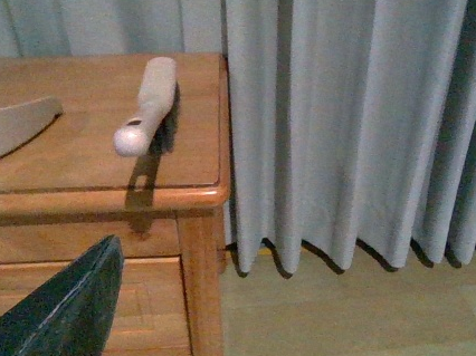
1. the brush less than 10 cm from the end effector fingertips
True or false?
false
